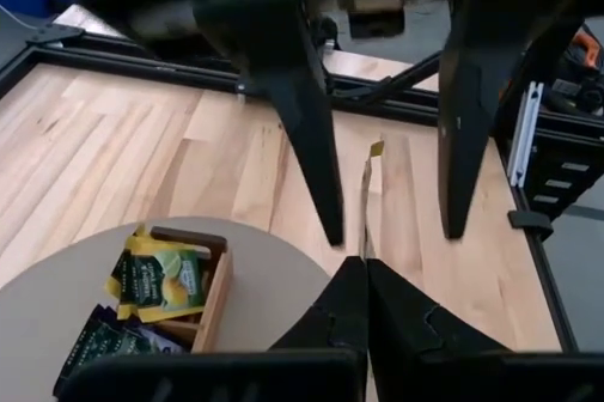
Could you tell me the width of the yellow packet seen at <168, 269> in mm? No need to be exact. 67 mm
